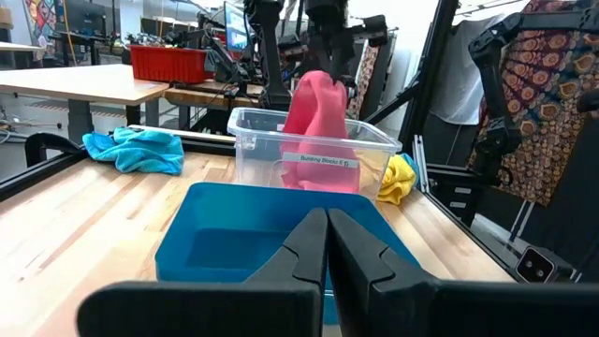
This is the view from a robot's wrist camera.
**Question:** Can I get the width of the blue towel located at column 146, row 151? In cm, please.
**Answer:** 7.9

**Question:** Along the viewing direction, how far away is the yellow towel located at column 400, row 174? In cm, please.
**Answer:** 65.8

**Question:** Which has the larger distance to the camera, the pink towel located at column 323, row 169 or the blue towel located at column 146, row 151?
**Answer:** blue towel

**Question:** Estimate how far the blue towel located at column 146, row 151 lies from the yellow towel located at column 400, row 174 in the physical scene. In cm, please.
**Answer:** 52.2

